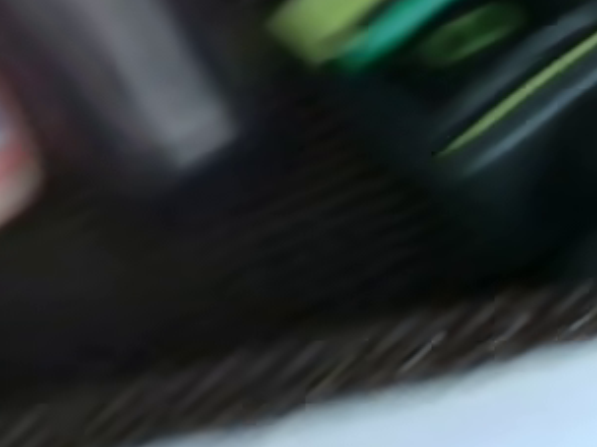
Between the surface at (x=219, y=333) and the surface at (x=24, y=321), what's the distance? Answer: 0.052m.
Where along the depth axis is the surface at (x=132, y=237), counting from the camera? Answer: 0.326m.
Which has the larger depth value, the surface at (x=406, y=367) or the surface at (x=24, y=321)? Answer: The surface at (x=24, y=321).
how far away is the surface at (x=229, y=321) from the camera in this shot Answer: 0.324m.
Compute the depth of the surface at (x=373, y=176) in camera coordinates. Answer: 0.338m.
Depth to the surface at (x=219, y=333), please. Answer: 0.323m.
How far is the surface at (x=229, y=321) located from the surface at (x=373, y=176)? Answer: 0.058m.
